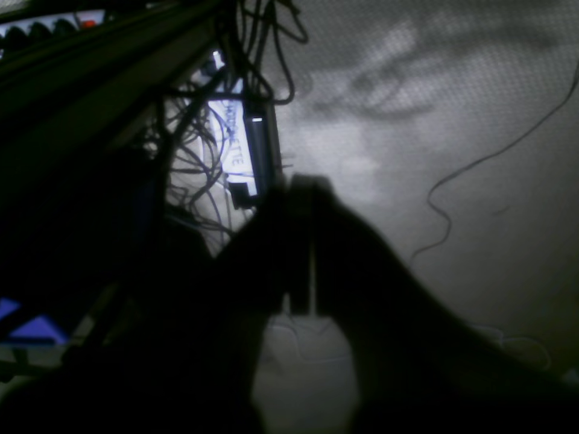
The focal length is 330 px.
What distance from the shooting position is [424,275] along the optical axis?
2.803 feet

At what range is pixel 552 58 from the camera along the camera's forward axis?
53.7cm

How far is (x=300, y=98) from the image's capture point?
0.625 meters

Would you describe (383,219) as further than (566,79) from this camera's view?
Yes

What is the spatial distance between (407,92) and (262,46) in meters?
0.274

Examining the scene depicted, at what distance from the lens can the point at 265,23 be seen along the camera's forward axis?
559 mm

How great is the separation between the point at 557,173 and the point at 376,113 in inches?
15.96

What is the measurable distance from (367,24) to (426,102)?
0.174 meters

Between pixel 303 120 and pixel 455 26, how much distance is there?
0.301 m

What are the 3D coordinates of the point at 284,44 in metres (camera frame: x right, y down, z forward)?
(-0.007, -0.298, 0.574)

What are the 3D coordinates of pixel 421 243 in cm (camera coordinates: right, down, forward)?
(32.4, 6.6, 79.4)

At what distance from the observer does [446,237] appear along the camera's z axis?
77.4 centimetres

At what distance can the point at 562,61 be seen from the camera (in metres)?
0.538

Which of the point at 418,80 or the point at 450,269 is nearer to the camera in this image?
the point at 418,80

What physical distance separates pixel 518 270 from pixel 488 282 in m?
0.077

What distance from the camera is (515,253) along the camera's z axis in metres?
0.782

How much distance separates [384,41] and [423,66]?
0.269ft

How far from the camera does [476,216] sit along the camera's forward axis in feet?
2.408

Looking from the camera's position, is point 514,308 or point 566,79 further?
point 514,308

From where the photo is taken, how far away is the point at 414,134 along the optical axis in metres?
0.642

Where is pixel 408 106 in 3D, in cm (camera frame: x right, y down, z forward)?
(22.5, -20.7, 61.2)
